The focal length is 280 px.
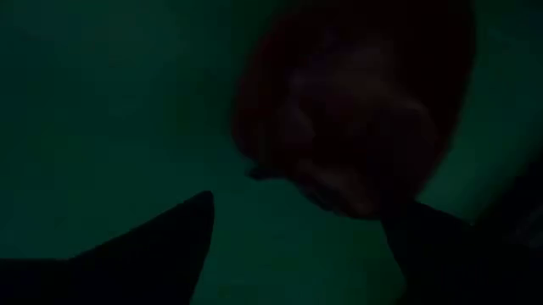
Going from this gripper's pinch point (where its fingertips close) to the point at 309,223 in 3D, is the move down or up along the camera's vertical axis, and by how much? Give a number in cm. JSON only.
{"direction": "down", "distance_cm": 2.4}

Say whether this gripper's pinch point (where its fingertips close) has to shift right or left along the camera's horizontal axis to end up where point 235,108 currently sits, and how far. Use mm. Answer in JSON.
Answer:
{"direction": "left", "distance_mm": 29}

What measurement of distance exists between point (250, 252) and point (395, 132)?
0.12 metres

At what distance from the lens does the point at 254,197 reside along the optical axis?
0.16 m

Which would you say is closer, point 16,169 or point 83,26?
point 83,26

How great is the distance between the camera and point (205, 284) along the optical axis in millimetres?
188

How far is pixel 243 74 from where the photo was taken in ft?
0.43

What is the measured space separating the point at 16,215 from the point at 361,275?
0.724 feet

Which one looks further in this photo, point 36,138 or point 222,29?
point 36,138

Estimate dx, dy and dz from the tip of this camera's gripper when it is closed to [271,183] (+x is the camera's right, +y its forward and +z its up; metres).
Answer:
(-0.012, 0.047, 0.002)

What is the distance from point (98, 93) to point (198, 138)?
0.174 feet

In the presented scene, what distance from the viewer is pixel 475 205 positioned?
0.16 meters

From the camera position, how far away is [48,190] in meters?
0.16

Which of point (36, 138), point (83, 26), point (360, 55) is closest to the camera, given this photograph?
point (360, 55)

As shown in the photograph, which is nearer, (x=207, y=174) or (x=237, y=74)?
(x=237, y=74)

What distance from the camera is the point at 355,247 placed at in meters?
0.17

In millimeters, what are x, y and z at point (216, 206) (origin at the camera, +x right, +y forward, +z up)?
(-33, 163, -31)

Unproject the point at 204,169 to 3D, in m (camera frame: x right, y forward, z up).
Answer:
(-0.038, 0.153, -0.009)

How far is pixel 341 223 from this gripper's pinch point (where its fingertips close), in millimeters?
70

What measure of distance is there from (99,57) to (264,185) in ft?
0.34

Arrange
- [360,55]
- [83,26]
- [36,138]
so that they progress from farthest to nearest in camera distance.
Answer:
[36,138] > [83,26] > [360,55]

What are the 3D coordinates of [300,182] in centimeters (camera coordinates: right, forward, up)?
(1.0, 10.3, -1.1)

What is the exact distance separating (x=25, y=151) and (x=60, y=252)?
2.81 inches

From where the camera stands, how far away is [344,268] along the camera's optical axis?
0.598 feet

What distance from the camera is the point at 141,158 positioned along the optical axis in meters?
0.15

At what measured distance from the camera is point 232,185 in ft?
0.52

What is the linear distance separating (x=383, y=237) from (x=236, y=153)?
0.346 feet
